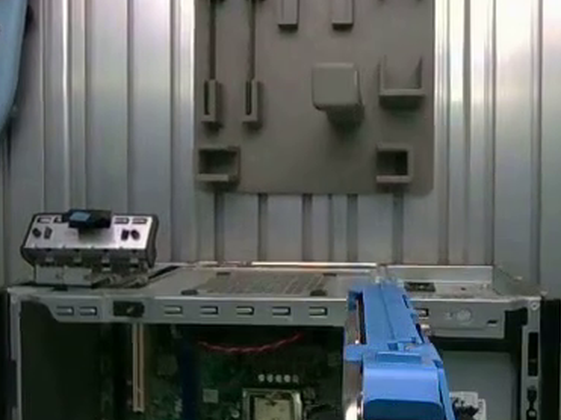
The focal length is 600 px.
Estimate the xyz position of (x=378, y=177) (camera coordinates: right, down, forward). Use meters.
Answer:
(0.079, -0.026, 0.473)

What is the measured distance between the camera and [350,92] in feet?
1.233

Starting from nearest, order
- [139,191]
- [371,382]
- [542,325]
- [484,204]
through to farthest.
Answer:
1. [371,382]
2. [542,325]
3. [484,204]
4. [139,191]

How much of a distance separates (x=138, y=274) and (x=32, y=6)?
0.967 feet

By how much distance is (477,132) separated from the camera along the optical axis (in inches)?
19.77

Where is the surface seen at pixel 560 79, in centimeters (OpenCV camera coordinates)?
(24.0, -11.3, 48.9)

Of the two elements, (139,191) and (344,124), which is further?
(139,191)

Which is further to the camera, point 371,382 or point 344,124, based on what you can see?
point 344,124

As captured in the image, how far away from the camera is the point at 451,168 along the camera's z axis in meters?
0.506

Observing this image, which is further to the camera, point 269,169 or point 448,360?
point 269,169

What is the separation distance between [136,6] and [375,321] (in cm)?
45.3

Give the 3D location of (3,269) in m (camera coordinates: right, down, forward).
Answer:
(-0.252, 0.055, 0.577)

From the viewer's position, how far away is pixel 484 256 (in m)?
0.504

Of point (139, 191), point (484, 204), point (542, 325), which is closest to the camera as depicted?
point (542, 325)

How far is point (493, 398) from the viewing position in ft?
1.158

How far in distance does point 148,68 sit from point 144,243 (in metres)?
0.204

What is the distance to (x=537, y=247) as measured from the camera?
49.6 cm

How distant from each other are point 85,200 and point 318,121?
0.224 meters

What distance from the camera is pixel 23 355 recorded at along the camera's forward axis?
397 mm

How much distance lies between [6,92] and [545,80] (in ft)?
1.513

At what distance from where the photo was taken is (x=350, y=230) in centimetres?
52.3

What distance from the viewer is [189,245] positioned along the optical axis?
0.548 metres

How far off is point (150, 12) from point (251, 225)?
0.693ft
